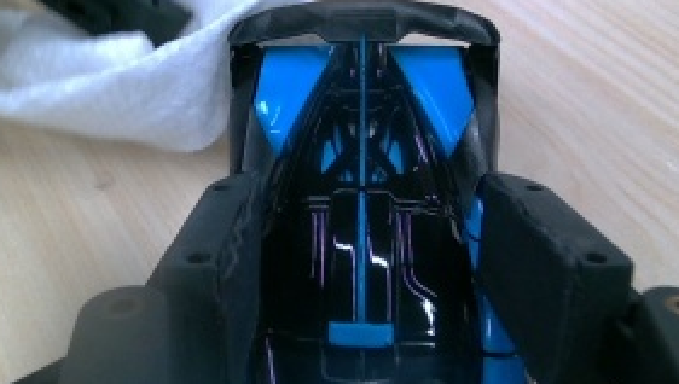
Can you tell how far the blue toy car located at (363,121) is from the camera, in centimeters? approximately 12.1 centimeters
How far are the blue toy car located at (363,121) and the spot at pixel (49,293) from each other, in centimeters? approximately 9.1 centimeters
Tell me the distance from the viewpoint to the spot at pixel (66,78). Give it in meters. approximately 0.136 meters
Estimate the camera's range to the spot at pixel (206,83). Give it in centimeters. approximately 14.0 centimeters
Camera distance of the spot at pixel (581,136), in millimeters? approximately 155 millimeters
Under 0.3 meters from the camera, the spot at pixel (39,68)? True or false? true
